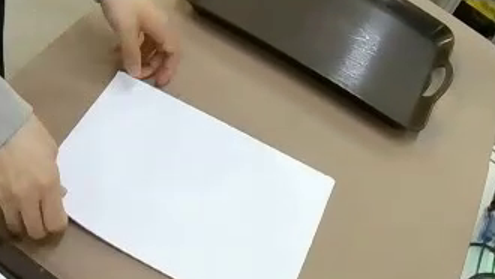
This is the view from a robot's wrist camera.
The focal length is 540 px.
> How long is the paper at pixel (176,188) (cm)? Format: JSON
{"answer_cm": 30.2}
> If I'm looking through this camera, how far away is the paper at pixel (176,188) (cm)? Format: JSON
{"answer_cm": 59.9}
